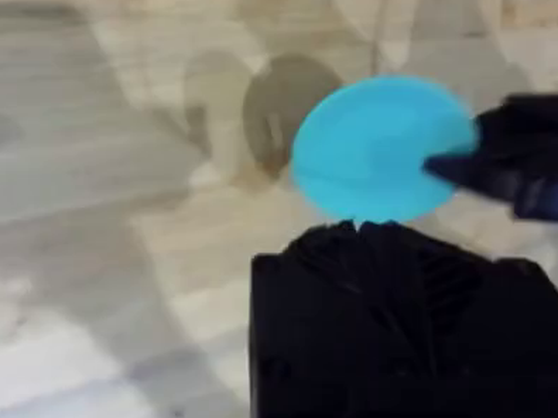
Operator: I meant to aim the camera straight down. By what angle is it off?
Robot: 34 deg
